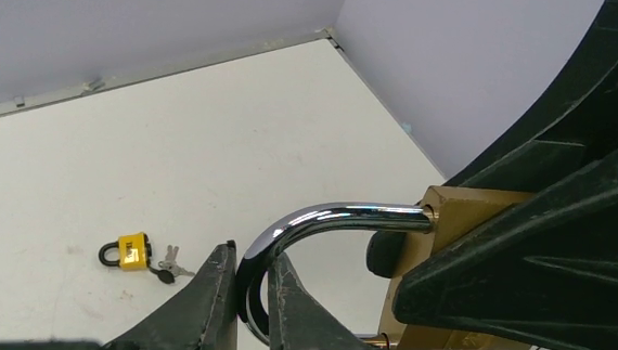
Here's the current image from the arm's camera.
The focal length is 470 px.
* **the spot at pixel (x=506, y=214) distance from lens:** 12.3cm
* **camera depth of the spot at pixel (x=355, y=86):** 94.5cm
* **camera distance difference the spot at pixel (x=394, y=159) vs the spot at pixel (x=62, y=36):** 16.5cm
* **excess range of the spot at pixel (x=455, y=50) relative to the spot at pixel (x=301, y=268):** 14.1cm
